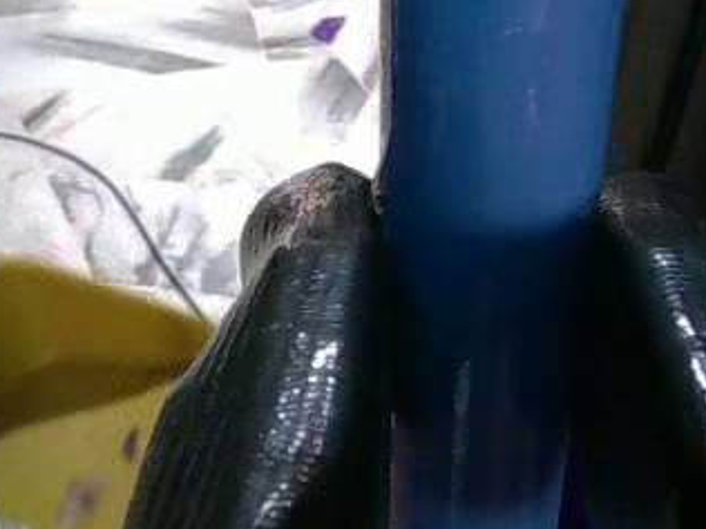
1. What's the distance from my viewpoint to the spot at (675, 329)?
[A] 12.8cm
[B] 6.7cm
B
2. If I'm looking through this camera, how far away is the spot at (548, 425)?
[A] 9.2cm
[B] 16.5cm
A
3. Check whether the distance from the camera to the spot at (704, 311) exceeds 3.1cm.
[A] Yes
[B] No
A
4. Which of the two, the spot at (184, 451) or the spot at (237, 184), is further from the camera?
[A] the spot at (237, 184)
[B] the spot at (184, 451)
A
5. distance camera the spot at (684, 219)
[A] 4.8cm
[B] 8.1cm
B
6. Camera-to-spot at (148, 496) range?
[A] 9.2cm
[B] 6.2cm
[C] 13.6cm
B
7. I need the actual distance from the spot at (548, 425) to the spot at (237, 184), not the on-screen one.
[A] 358.0cm
[B] 82.5cm
[C] 134.6cm
[D] 219.5cm
C
8. Determine the distance from the spot at (704, 311) to the spot at (184, 451).
[A] 8.1cm
[B] 3.9cm
[C] 0.9cm
[D] 1.8cm
B
